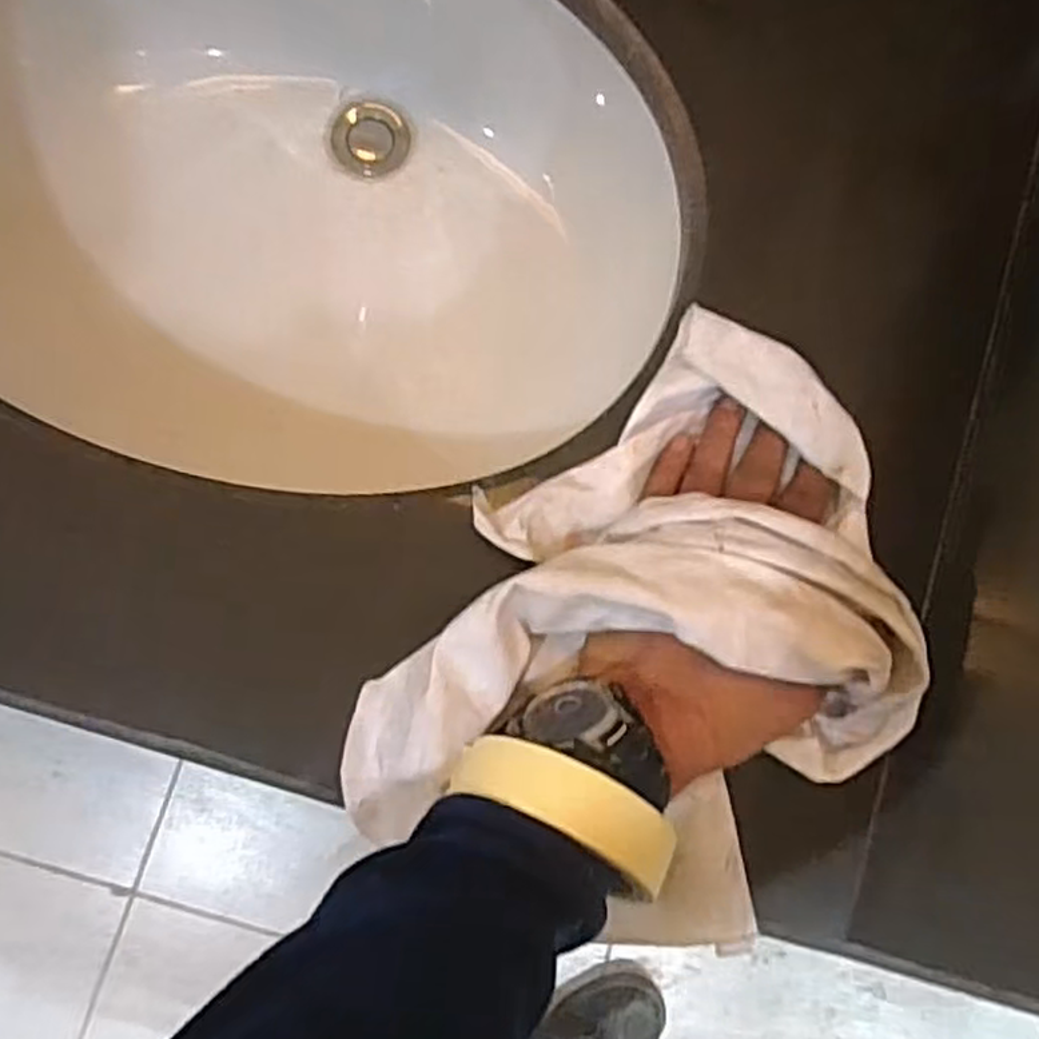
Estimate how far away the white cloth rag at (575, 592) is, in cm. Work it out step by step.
Edges: (697, 308), (392, 844)
Physical size ≈ 26.8 cm
Apparent size = √((697 - 392)² + (844 - 308)²) = 617 px
Focal length ≈ 910 px
Depth = focal length · physical size / apparent size = 910 · 26.8 / 617 = 39.5 cm
